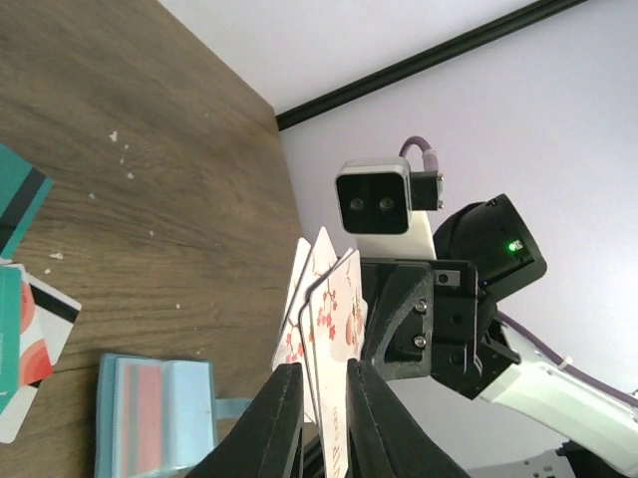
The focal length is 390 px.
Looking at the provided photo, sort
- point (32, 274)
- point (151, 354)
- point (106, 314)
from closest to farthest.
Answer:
point (32, 274)
point (106, 314)
point (151, 354)

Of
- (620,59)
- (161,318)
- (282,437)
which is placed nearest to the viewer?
(282,437)

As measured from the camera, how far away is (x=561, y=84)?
0.782m

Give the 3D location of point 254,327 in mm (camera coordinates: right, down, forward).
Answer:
(-99, 123, 568)

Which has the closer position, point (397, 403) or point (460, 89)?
point (397, 403)

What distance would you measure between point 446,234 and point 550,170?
59.4cm

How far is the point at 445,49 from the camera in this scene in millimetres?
857

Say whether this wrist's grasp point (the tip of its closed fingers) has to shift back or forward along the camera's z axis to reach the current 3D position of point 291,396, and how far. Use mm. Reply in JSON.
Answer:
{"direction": "back", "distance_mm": 20}

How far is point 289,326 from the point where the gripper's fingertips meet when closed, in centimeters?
2.3

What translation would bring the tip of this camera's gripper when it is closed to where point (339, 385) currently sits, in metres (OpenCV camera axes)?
(0.005, 0.019, 0.050)

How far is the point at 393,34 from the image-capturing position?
0.798 meters

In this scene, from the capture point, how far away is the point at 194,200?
52.4cm

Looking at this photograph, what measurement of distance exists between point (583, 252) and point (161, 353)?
2.434 feet

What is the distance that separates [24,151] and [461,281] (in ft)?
1.165

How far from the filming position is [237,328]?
527mm

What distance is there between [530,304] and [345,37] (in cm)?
63.6

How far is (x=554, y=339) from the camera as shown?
2.373ft

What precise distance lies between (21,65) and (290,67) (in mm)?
562

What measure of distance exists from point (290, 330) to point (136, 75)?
498 millimetres

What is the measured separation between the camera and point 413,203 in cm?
23.6

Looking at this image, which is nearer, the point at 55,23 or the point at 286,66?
the point at 55,23

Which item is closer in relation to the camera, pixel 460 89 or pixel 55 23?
pixel 55 23

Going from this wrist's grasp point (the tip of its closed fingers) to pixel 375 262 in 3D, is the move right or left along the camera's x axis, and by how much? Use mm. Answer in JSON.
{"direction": "right", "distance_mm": 31}

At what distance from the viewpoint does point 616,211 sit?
2.363ft

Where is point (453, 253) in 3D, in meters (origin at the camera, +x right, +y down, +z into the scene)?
(0.101, 0.008, 0.302)

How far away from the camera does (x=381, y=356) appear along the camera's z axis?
0.179 m

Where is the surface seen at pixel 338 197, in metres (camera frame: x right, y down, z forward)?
(0.009, -0.027, 0.240)
